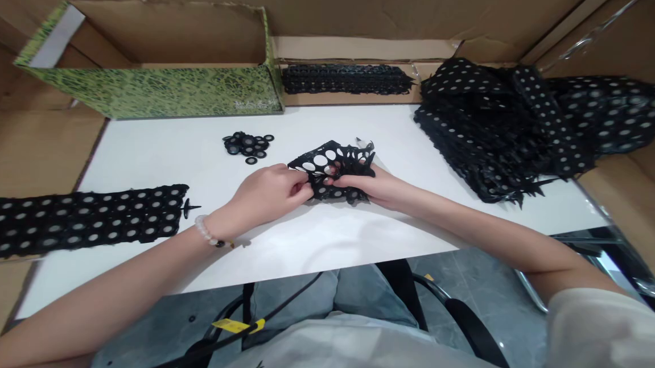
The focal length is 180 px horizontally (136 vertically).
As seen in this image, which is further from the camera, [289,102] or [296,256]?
[289,102]

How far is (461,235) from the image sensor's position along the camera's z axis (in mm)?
241

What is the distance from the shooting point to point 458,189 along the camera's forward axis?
1.023 ft

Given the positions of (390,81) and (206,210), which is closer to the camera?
(206,210)

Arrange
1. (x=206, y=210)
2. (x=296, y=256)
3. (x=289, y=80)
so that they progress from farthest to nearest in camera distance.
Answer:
(x=289, y=80), (x=206, y=210), (x=296, y=256)

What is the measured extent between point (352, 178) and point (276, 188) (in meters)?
0.096

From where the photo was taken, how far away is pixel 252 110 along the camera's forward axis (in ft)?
1.213

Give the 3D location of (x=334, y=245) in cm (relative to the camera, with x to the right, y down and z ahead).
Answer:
(1.1, 12.0, 26.1)

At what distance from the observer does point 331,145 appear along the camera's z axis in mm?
252

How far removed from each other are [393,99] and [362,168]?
12.07 inches

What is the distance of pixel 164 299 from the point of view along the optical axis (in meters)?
0.789

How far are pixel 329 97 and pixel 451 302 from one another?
65.7 cm

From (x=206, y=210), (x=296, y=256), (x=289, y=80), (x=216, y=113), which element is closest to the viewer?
(x=296, y=256)

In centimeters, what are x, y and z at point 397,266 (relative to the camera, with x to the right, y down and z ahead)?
(19.3, 30.2, 48.1)

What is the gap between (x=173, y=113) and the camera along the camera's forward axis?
353 mm

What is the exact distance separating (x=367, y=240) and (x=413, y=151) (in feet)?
0.792

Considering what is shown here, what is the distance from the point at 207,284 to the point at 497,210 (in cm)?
46.4

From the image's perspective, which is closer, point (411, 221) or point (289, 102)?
point (411, 221)

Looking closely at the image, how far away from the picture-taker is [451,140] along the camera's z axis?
33.6 centimetres

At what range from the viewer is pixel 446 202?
0.741 ft

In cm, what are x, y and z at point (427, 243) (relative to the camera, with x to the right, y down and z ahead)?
(15.1, 12.0, 26.5)

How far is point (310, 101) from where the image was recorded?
1.313 feet

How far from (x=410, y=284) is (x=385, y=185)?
1.549 ft
